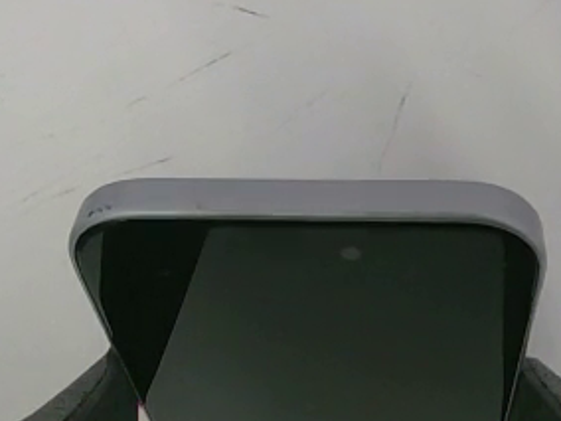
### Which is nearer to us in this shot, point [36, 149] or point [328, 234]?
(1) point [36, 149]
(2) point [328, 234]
2

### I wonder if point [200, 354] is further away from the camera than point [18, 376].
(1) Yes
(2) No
2

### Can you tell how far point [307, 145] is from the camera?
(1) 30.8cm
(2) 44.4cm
1

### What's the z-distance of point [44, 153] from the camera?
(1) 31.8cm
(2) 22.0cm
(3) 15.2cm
1

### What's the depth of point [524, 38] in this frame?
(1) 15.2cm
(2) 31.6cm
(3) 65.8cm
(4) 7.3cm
2

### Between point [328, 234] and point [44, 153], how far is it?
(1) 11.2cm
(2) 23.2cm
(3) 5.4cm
2

